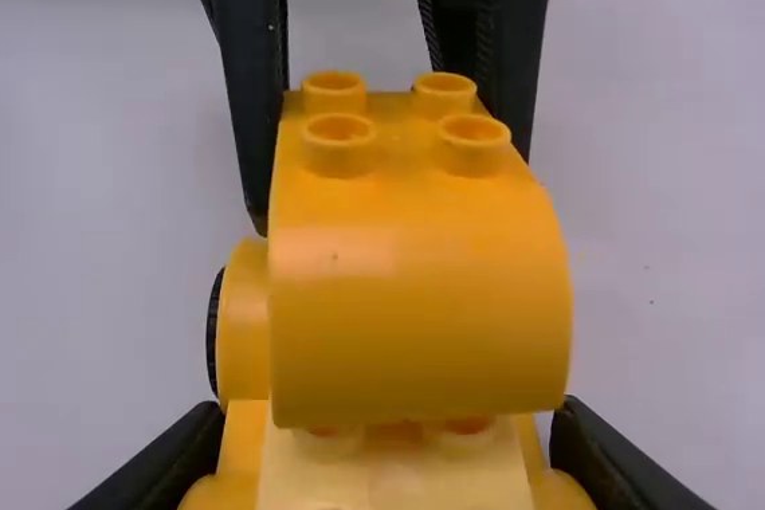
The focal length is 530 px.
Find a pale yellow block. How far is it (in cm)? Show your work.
Location: (405, 486)
Edge pixels: (259, 485), (528, 485)
Size in pixels = 528 − 259 = 269 px
Actual size ≈ 3.2 cm
Distance from the camera = focal length × actual size ÷ size in pixels = 530 × 3.2 ÷ 269 = 6.3 cm
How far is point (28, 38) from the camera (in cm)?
22.1
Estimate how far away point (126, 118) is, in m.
0.182
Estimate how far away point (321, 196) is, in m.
0.063
